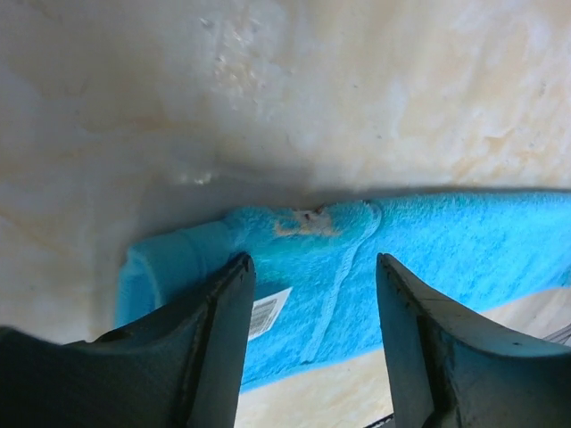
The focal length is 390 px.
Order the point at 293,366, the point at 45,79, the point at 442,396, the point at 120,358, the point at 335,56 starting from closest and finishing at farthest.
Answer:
the point at 120,358 < the point at 442,396 < the point at 45,79 < the point at 335,56 < the point at 293,366

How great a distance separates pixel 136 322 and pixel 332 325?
0.140 m

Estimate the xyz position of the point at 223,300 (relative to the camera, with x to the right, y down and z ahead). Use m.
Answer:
(-0.016, 0.022, 0.102)

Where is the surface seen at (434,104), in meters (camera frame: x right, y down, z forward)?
(0.066, -0.048, 0.165)

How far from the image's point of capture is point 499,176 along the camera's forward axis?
0.765ft

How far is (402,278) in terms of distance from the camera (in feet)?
0.372

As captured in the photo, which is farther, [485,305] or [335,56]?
[485,305]

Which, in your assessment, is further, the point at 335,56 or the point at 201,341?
the point at 335,56

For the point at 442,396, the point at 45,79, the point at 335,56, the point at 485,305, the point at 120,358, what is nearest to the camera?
the point at 120,358

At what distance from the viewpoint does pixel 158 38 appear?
101 millimetres

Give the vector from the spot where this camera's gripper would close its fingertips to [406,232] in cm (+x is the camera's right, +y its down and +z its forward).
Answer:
(5.1, -1.0, 4.5)

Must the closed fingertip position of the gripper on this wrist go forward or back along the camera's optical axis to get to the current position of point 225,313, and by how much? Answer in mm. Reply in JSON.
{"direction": "back", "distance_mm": 46}

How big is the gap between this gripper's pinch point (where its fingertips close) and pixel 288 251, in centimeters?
1.1

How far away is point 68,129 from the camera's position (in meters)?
0.103

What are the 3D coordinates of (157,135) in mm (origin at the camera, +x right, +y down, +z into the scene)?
(-37, -23, 115)

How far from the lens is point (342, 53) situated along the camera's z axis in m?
0.129

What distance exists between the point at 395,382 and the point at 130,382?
8.6cm

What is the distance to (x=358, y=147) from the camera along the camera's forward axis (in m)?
0.158

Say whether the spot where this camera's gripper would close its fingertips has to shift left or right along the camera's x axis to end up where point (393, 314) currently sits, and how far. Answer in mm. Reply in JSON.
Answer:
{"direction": "right", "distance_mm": 22}

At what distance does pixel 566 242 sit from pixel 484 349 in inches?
15.62

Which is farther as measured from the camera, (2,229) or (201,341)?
(2,229)

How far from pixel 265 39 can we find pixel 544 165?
0.236m

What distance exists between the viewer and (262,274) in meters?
0.154

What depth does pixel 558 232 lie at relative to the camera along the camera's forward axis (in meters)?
0.331

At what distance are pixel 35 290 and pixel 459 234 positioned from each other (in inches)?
8.24

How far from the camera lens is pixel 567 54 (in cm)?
19.6

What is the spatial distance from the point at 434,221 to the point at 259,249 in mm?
108
